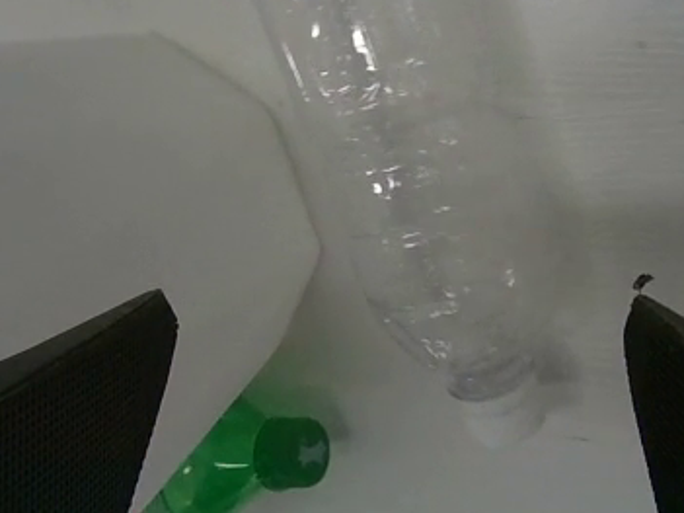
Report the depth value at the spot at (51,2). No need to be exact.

347 mm

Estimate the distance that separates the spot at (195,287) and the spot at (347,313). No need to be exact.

91 mm

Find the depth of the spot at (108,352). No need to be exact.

125 mm

